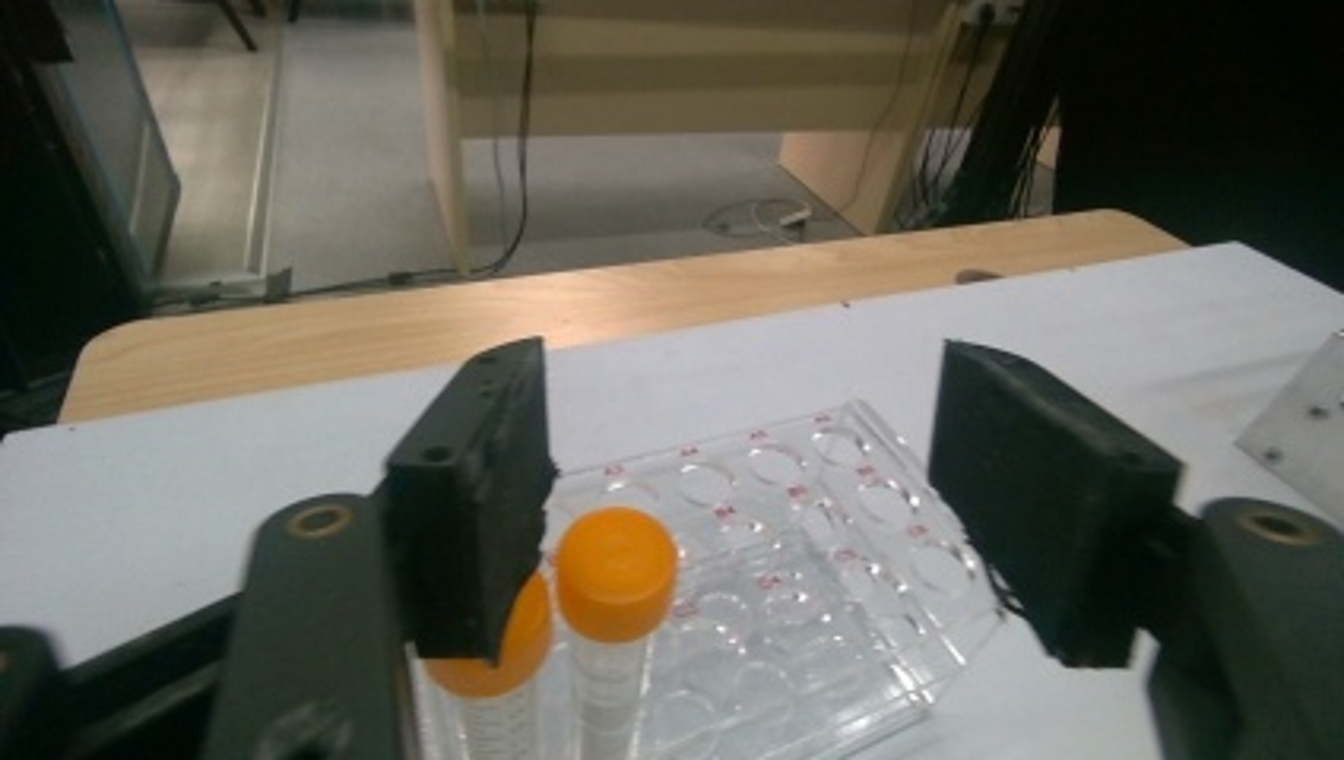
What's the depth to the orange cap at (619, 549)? 0.116 m.
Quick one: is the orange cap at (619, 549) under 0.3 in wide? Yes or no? No.
